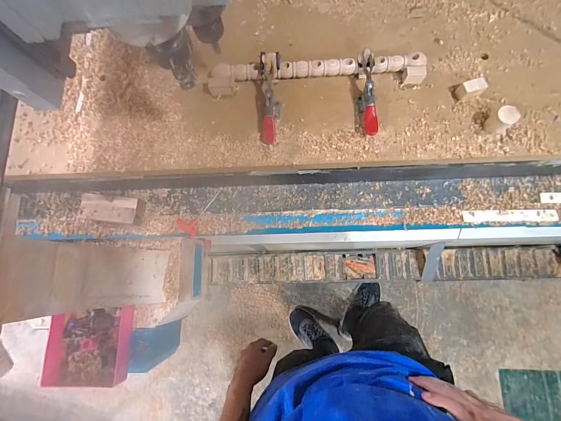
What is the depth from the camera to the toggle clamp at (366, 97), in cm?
57.0
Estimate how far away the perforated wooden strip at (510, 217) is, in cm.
65.0
